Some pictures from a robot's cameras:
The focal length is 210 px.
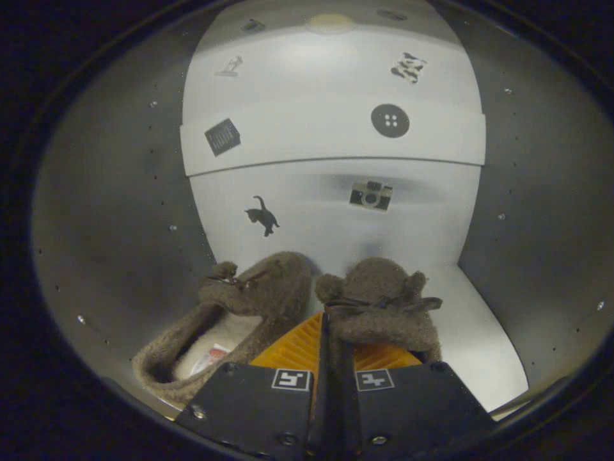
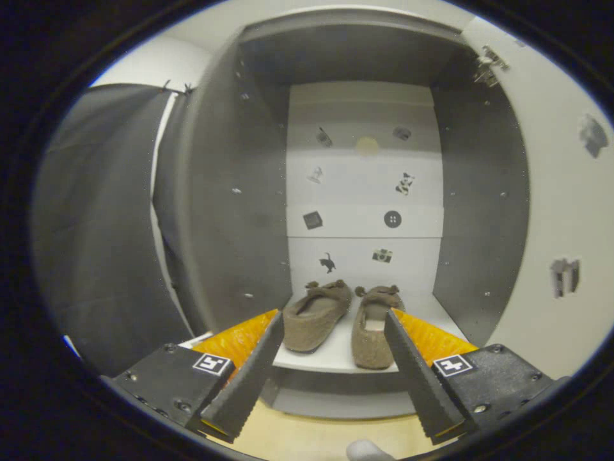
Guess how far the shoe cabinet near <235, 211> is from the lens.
Around 27.2 cm
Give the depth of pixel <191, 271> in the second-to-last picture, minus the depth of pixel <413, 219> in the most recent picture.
-18.5 cm
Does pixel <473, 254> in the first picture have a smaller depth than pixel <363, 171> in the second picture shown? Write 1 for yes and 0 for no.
1
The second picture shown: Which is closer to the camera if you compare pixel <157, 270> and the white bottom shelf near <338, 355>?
The white bottom shelf near <338, 355>
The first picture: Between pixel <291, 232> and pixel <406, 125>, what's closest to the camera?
Pixel <406, 125>
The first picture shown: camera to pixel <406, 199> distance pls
Around 20.5 cm
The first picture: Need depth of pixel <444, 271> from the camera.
Around 23.4 cm
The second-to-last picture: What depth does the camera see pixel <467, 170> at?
Around 17.5 cm
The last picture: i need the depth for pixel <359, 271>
Around 44.3 cm
